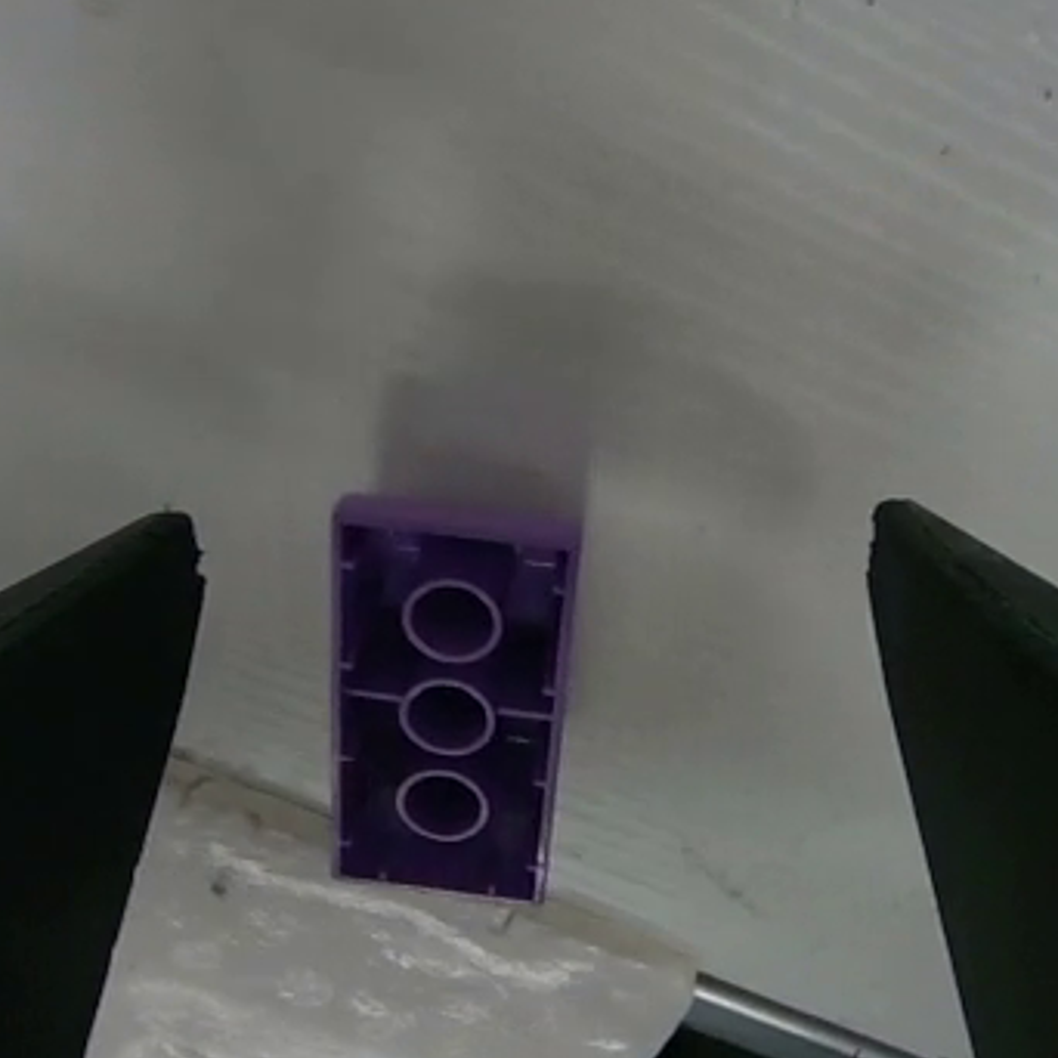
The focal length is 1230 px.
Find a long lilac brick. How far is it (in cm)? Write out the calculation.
Position in the image: (456, 598)
Endpoints: (334, 687), (562, 709)
Span in pixels = √((562 − 334)² + (709 − 687)²) = 229 px
Actual span ≈ 3.1 cm
Distance = focal length × actual span / span in pixels = 1230 × 3.1 / 229 = 16.7 cm
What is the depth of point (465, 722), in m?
0.166
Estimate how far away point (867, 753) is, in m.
0.185
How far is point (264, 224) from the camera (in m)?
0.157
